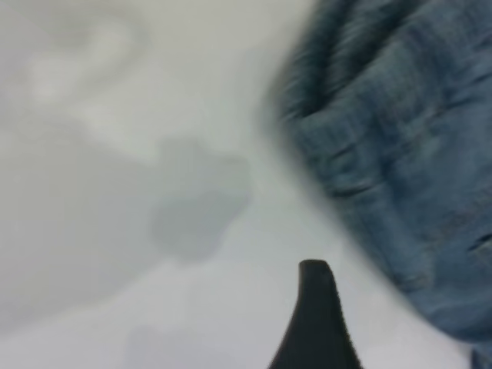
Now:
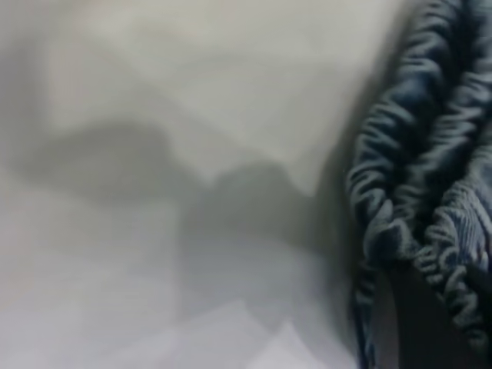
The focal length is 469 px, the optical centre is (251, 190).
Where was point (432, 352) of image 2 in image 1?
on the gripper
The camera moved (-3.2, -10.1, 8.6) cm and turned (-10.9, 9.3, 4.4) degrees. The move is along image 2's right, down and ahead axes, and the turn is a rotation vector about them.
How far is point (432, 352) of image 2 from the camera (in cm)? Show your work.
Same point in image 1: it moves with the camera, so can't triangulate
Depth ≈ 8.3 cm
